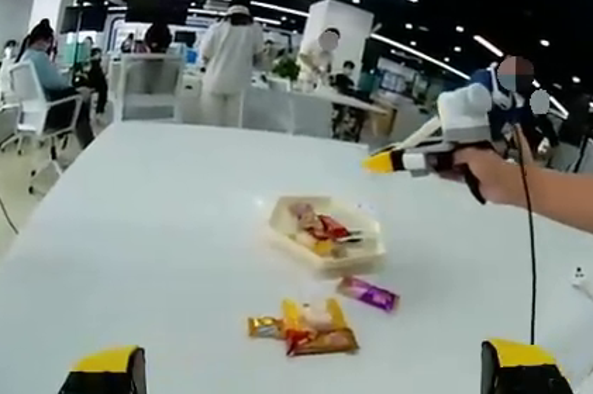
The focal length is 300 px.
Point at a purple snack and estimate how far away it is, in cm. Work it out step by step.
Position in the image: (368, 293)
Endpoints: (339, 281), (397, 305)
Size in pixels = √((397 - 339)² + (305 - 281)²) = 63 px
True size ≈ 8.9 cm
Depth = focal length · true size / size in pixels = 300 · 8.9 / 63 = 42.4 cm
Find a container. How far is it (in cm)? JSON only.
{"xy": [328, 231], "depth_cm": 51.2}
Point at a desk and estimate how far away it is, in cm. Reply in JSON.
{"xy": [159, 269], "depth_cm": 36.2}
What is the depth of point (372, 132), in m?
4.162
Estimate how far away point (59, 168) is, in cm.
169.3
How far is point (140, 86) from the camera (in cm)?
159.2
